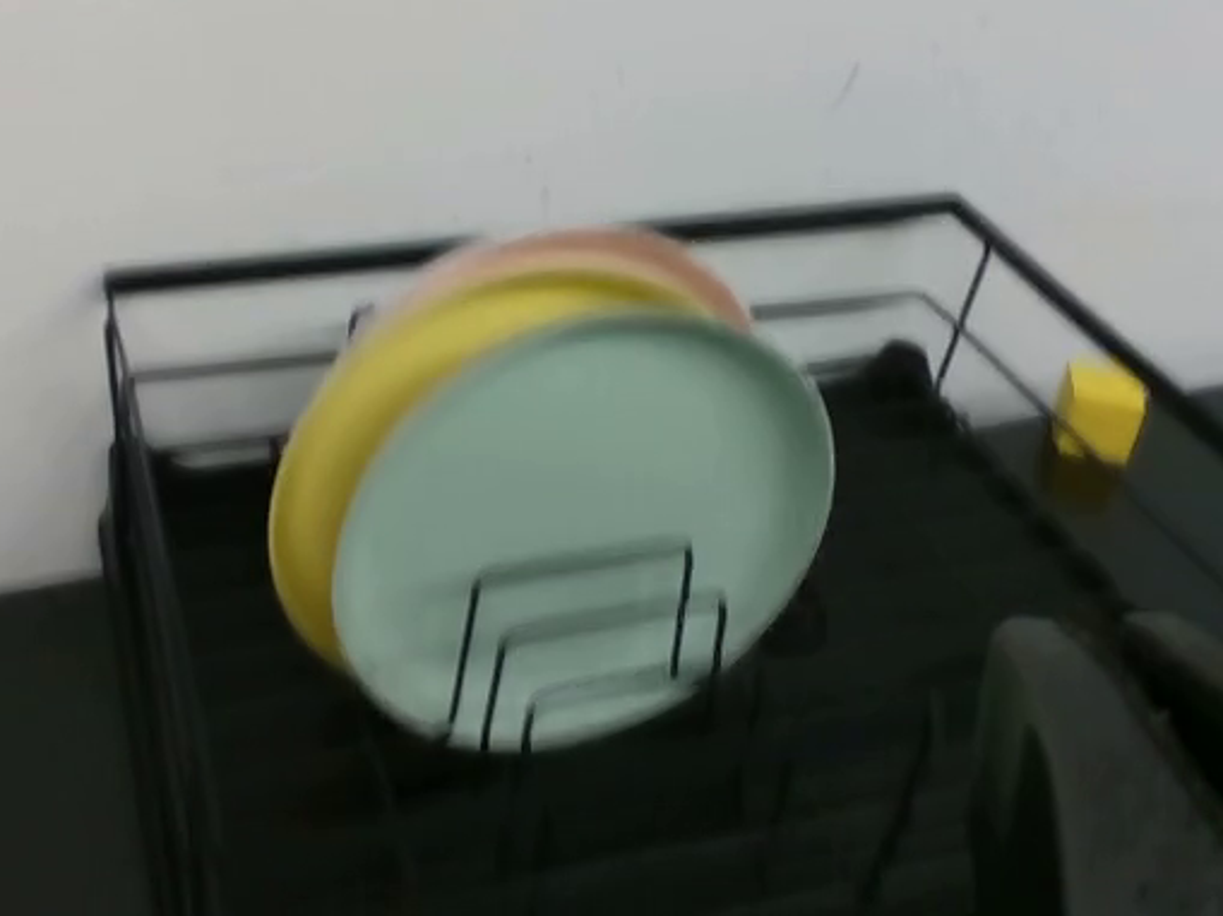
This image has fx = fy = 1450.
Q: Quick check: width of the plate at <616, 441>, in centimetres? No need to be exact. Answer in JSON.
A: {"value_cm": 20}
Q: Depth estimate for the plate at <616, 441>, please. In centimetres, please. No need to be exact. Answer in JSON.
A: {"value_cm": 56}
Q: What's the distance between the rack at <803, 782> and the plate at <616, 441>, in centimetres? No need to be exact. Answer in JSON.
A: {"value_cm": 16}
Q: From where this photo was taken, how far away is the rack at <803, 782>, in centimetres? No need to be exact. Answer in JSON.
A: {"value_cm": 58}
